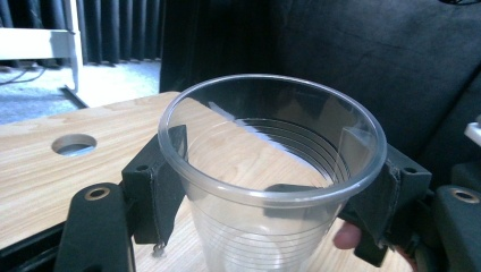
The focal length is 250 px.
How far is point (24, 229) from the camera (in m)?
0.22
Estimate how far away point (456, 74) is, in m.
0.80
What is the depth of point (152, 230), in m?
0.08
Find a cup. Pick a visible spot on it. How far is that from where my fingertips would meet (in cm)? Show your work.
Where the fingertips would meet: at (261, 152), depth ≈ 11.4 cm
Cup: at (259, 109), depth ≈ 13.7 cm
Forward = object depth - fingertip depth = 13.7 - 11.4 = 2.3 cm
Right of the fingertips ≈ 0.1 cm
Down from the fingertips ≈ -2.2 cm
Straight-line distance = √(forward² + right² + down²) = √(2.3² + 0.1² + (-2.2)²) = 3.2 cm
